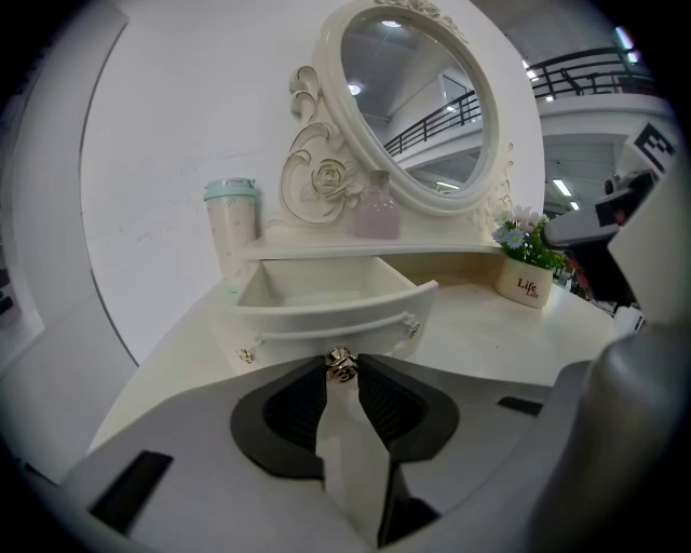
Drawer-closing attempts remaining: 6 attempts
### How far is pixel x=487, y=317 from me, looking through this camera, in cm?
19.9 centimetres.

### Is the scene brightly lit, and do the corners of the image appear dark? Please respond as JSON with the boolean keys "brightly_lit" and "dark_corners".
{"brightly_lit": true, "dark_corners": true}

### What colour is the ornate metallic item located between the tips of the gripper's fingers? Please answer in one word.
Gold

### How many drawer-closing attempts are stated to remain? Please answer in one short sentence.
There are 6 attempts remaining.

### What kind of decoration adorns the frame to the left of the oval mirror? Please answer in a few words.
Carved rose and scrollwork

